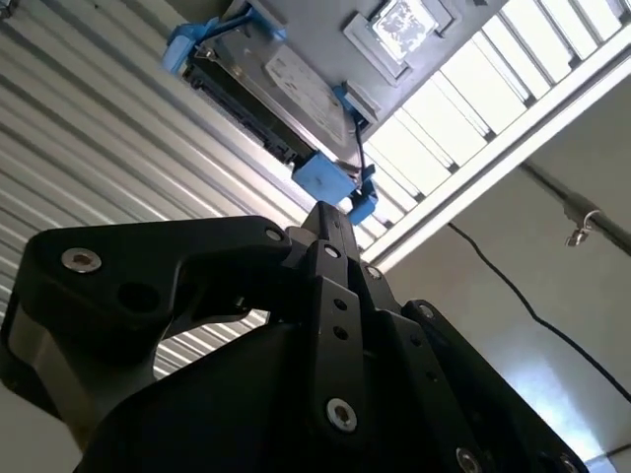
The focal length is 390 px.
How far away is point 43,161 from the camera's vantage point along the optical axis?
1.140 ft

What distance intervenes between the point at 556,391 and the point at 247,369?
160.4cm

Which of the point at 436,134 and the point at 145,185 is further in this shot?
the point at 145,185

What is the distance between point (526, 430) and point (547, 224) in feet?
3.03

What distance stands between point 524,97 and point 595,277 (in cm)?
84.4

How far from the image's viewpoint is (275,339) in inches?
3.27

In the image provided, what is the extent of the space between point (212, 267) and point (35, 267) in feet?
0.12

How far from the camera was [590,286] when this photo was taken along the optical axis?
0.96 m

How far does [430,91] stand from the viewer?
313 millimetres

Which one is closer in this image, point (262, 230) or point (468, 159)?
point (262, 230)

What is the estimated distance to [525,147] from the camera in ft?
1.10

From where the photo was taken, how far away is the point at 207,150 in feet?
1.12

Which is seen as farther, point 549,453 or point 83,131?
point 83,131

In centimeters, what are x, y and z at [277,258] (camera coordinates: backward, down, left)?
(-10.7, 0.6, 1.0)

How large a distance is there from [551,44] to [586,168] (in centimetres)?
64.3

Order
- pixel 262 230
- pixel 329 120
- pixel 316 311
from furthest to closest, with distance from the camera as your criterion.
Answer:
pixel 329 120 > pixel 262 230 > pixel 316 311

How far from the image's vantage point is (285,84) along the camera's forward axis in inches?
8.15

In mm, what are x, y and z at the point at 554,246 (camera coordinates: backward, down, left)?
(-904, 26, -561)

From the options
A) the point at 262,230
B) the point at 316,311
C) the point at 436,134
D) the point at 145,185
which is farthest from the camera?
the point at 145,185

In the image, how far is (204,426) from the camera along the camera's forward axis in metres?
0.06

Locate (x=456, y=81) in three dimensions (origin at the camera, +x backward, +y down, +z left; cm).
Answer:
(-30.9, -12.3, -11.3)

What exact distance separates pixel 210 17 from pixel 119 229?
26.2cm

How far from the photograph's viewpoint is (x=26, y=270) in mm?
66
